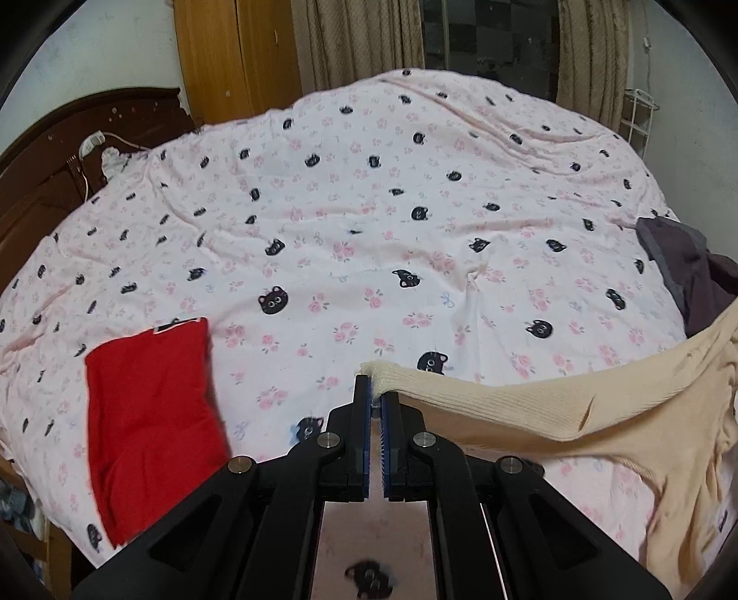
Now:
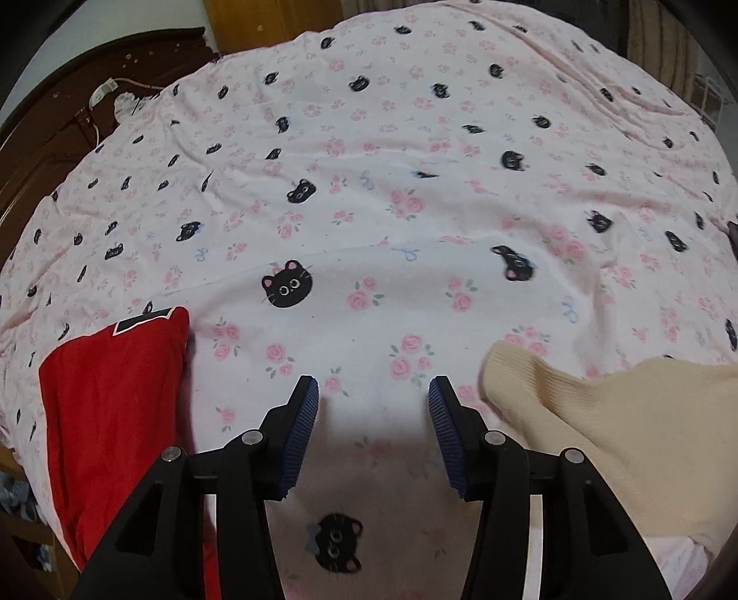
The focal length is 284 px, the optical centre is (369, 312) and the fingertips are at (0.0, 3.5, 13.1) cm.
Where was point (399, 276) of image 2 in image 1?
[337, 291]
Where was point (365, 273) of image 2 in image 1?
[318, 290]
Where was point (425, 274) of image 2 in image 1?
[352, 289]
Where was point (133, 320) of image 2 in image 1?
[170, 324]
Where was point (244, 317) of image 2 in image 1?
[247, 321]
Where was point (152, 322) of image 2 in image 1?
[187, 324]
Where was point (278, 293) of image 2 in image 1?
[268, 306]
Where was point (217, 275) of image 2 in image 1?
[224, 300]
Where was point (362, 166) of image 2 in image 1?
[315, 228]
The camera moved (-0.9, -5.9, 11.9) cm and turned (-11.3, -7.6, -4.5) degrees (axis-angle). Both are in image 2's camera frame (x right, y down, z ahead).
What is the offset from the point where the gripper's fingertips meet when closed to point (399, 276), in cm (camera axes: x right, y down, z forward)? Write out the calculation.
In image 1: (337, 291)
Lens distortion: small
With the camera's turn undone = (337, 291) rotated by (11.3, 7.6, 4.5) degrees = (378, 232)
Shift in y = 232 - 276 = -44 px
Pixels from centre = 232 - 312 = -80 px
Depth = (focal length · move down - pixels from centre · move ahead) / shift = (284 · (-5.9) - (-80) · 11.9) / (-44) = (-1675.6 - (-952)) / (-44) = -723.6 / (-44) = 16.4 cm
Right of the camera = (x - centre x) · depth / focal length = (399 - 369) · 16.4 / 284 = 1.7 cm
Down from the camera = (y - centre y) · depth / focal length = (276 - 312) · 16.4 / 284 = -2.1 cm
From the fingertips = (right, down, depth) - fingertips = (1.7, -2.1, 16.4) - (0.0, 3.5, 13.1) = (1.7, -5.6, 3.3) cm
If I closed now, would that point be between the fingertips? no
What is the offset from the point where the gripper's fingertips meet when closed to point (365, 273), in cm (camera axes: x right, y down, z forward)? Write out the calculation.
In image 1: (318, 290)
Lens distortion: small
With the camera's turn undone = (318, 290) rotated by (11.3, 7.6, 4.5) degrees = (359, 230)
Shift in y = 230 - 273 = -43 px
Pixels from centre = 230 - 312 = -82 px
Depth = (focal length · move down - pixels from centre · move ahead) / shift = (284 · (-5.9) - (-82) · 11.9) / (-43) = (-1675.6 - (-975.8)) / (-43) = -699.8 / (-43) = 16.3 cm
Right of the camera = (x - centre x) · depth / focal length = (365 - 369) · 16.3 / 284 = -0.2 cm
Down from the camera = (y - centre y) · depth / focal length = (273 - 312) · 16.3 / 284 = -2.2 cm
From the fingertips = (right, down, depth) - fingertips = (-0.2, -2.2, 16.3) - (0.0, 3.5, 13.1) = (-0.2, -5.7, 3.2) cm
If I closed now, would that point be between the fingertips? no
